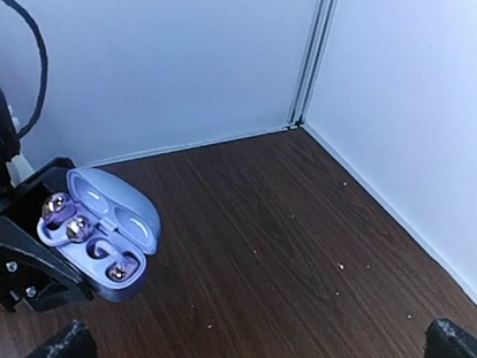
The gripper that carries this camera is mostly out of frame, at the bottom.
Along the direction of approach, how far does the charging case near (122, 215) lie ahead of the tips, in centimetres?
Approx. 8.9 centimetres.
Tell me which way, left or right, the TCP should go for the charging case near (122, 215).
Left for the charging case near (122, 215).
